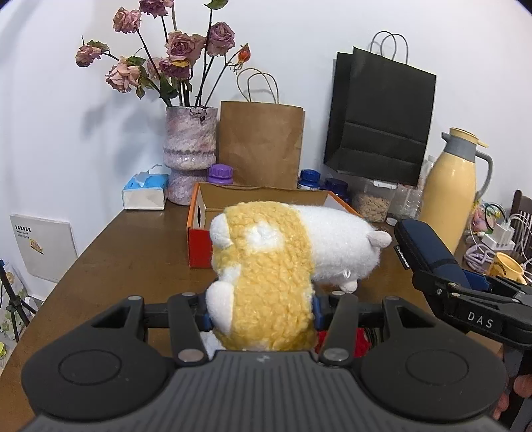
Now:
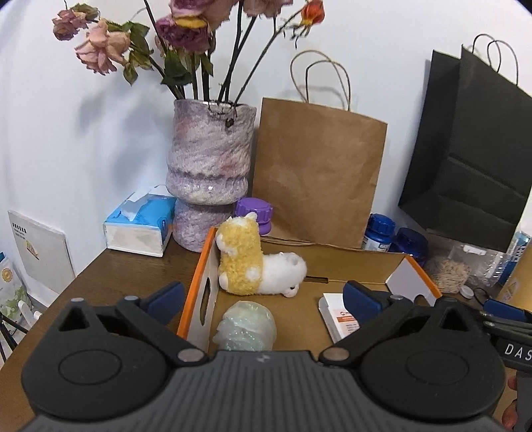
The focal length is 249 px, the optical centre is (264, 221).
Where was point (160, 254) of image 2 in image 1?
[162, 207]
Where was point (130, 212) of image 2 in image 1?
[140, 182]
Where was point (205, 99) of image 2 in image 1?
[186, 105]
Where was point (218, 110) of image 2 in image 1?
[195, 111]
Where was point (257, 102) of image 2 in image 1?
[218, 105]
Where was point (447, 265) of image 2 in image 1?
[365, 198]
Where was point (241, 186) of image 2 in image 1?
[212, 157]
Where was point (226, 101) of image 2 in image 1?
[200, 106]
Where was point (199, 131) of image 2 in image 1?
[185, 125]
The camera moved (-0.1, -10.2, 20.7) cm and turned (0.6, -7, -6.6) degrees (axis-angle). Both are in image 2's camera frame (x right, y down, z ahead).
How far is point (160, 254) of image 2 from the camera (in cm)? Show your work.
In image 1: (162, 207)
Lens distortion: too large to triangulate
Estimated depth ≈ 36.2 cm
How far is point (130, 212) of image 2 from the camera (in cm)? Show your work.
In image 1: (140, 182)
Lens distortion: too large to triangulate
Estimated depth ≈ 34.4 cm
